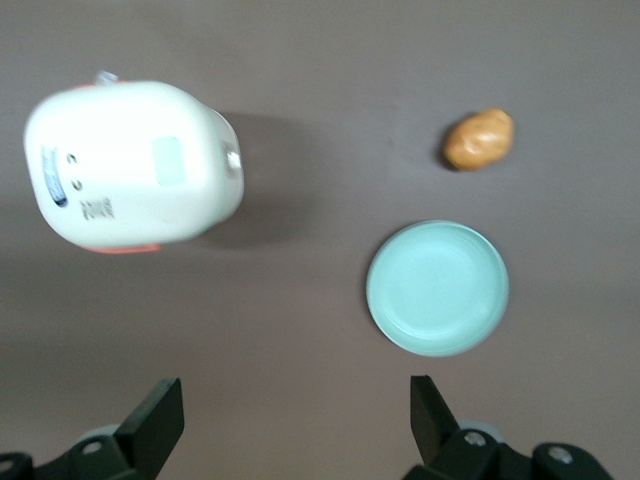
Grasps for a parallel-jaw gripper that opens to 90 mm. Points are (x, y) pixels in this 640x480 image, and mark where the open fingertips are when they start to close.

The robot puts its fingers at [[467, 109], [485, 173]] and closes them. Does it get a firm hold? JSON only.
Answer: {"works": true}

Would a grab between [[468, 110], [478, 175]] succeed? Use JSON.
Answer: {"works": true}

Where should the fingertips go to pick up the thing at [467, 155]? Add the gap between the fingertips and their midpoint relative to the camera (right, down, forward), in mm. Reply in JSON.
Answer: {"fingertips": [[465, 111], [487, 172]], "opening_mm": 86, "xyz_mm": [204, -132, 515]}

